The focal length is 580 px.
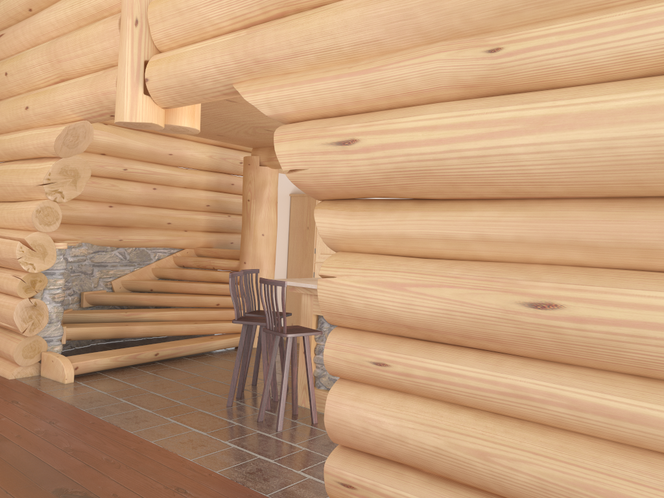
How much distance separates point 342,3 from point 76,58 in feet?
10.9

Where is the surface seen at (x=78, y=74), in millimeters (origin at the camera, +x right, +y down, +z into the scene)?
(-2536, -1739, 5745)

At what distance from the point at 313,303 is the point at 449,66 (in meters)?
3.23

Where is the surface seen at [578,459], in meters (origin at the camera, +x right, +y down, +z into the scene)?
(1.07, 0.91, 2.49)

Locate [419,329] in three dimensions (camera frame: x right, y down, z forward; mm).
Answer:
(462, 428, 3047)

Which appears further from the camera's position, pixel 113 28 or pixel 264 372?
pixel 264 372

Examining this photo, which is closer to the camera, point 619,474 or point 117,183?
point 619,474

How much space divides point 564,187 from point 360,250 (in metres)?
1.26

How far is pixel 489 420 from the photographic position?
9.22 feet

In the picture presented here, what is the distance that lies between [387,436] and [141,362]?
16.0 feet

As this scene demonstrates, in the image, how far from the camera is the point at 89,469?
4.04 metres

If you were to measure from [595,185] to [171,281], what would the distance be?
7.29 m

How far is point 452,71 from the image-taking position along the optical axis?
2.96m

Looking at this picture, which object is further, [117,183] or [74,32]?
[117,183]

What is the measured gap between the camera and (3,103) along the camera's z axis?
6649mm

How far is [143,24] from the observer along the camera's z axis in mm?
4768

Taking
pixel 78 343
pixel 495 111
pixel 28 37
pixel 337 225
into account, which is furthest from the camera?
pixel 78 343

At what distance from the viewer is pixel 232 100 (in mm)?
5760

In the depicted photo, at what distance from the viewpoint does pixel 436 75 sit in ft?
9.93

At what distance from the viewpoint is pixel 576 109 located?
8.20ft

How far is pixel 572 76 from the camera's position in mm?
2630

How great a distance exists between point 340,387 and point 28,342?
4.54 m

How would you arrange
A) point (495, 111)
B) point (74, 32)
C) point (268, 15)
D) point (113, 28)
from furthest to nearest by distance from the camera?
point (74, 32) → point (113, 28) → point (268, 15) → point (495, 111)
